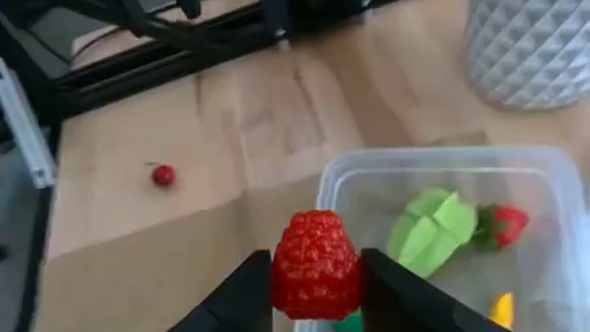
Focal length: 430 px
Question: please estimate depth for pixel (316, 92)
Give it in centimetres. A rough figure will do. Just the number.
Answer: 49

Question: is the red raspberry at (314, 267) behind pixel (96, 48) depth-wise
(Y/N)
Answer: N

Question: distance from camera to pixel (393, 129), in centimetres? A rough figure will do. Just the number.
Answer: 43

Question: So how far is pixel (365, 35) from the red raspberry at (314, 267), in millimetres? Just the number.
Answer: 471

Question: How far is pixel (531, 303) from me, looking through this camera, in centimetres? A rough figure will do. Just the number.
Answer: 30

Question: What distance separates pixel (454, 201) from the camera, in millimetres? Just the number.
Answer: 316

